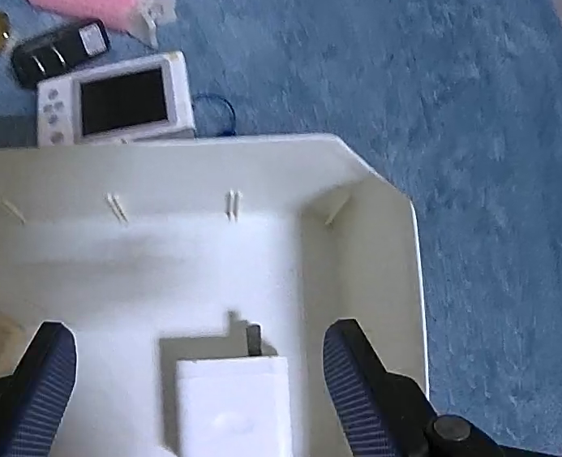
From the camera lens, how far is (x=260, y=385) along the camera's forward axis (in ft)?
0.72

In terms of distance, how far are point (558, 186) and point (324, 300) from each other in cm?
18.0

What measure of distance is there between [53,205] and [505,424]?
27.9cm

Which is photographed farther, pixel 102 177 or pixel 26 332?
pixel 26 332

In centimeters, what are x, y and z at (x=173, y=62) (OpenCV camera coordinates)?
(-5.8, -9.2, 26.2)

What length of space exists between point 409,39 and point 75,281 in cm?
25.8

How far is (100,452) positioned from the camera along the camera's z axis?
229 millimetres

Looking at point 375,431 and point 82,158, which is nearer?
point 375,431

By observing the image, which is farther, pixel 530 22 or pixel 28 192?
pixel 530 22

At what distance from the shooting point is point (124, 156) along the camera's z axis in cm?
18.9

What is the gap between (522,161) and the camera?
0.30 meters

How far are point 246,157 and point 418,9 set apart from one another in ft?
0.68

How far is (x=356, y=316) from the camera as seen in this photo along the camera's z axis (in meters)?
0.25

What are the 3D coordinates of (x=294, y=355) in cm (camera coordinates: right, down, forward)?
(0.8, 6.5, 25.3)

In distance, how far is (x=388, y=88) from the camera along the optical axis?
30.1 centimetres

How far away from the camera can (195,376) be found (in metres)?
0.22

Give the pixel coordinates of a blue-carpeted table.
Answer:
(438, 18)

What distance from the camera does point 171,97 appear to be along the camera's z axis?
10.11 inches
